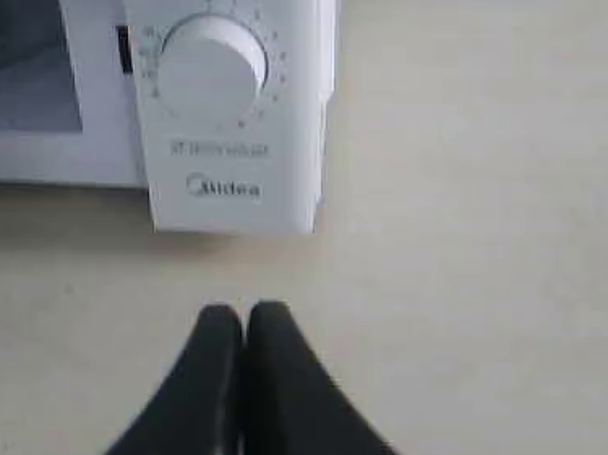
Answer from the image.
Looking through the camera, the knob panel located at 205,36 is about 12.5 inches away.
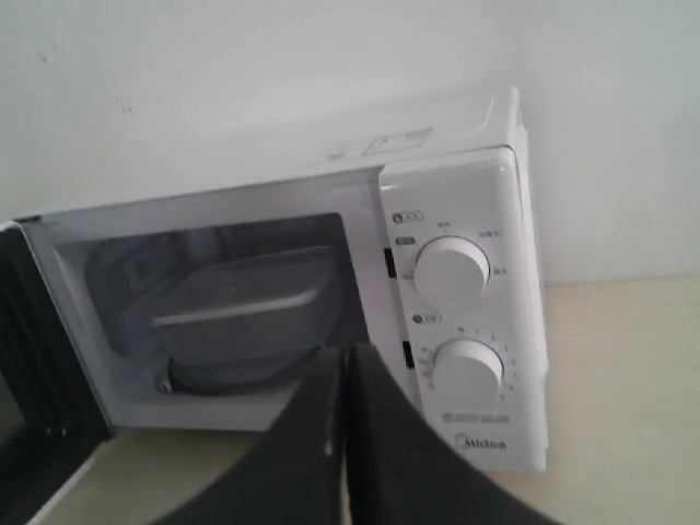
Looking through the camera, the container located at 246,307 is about 20.6 inches away.
